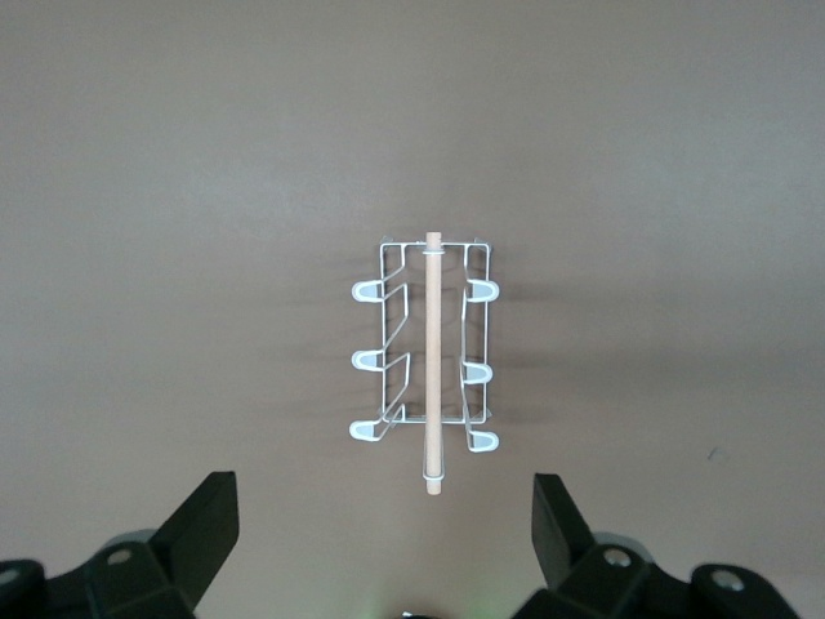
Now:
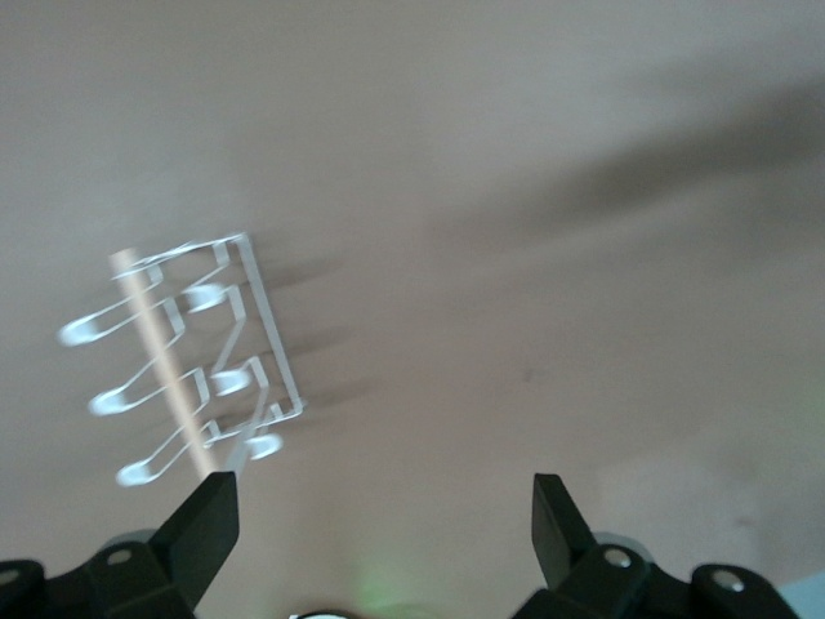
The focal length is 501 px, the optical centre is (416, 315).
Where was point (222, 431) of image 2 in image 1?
[407, 416]
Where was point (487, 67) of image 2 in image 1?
[764, 145]
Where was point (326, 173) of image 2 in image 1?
[579, 208]
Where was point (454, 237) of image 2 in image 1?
[680, 298]
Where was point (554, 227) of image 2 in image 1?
[785, 314]
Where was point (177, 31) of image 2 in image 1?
[490, 56]
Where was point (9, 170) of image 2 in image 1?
[315, 142]
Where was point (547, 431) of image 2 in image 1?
[713, 516]
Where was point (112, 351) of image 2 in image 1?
[340, 316]
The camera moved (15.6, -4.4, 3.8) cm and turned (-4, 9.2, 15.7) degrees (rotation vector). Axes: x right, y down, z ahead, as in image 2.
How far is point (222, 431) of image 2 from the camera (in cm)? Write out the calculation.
Same point in image 1: (407, 416)
Lens distortion: small
Corrected for the turn = (407, 416) rotated by (4, -9.2, -15.7) degrees = (350, 391)
Parallax in x = 350 - 222 = 128 px
Pixels from centre = 350 - 416 = -66 px
Depth = (focal length · move right - pixels from centre · move ahead) / parallax = (501 · 15.6 - (-66) · 3.8) / 128 = (7815.6 - (-250.8)) / 128 = 8066.4 / 128 = 63.0 cm
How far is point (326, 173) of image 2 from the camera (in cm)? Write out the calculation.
Same point in image 1: (579, 208)
Lens distortion: small
Corrected for the turn = (579, 208) rotated by (4, -9.2, -15.7) degrees = (458, 146)
Parallax in x = 458 - 326 = 132 px
Pixels from centre = 458 - 416 = 42 px
Depth = (focal length · move right - pixels from centre · move ahead) / parallax = (501 · 15.6 - 42 · 3.8) / 132 = (7815.6 - 159.6) / 132 = 7656 / 132 = 58.0 cm
